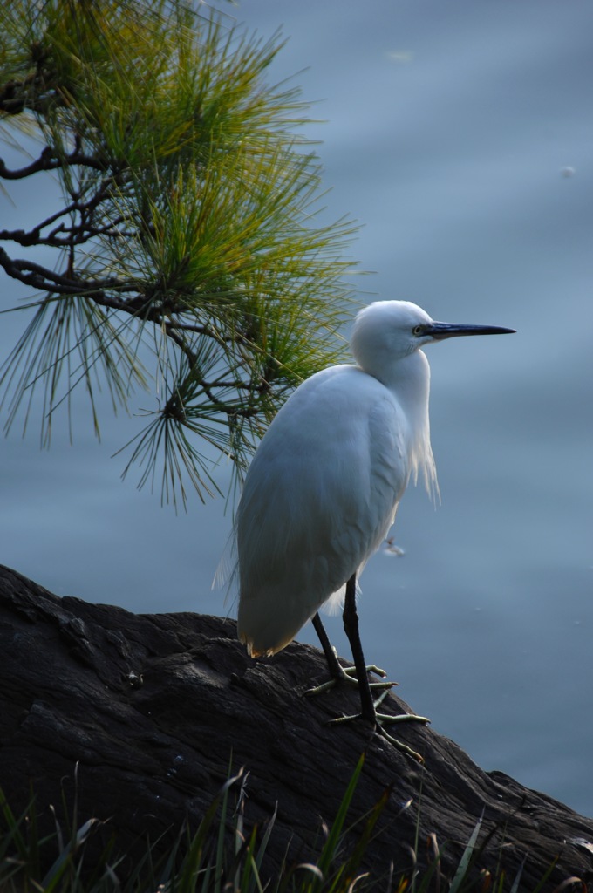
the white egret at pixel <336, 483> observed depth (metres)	1.33
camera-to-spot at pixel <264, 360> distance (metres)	1.41
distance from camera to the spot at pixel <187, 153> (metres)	1.43
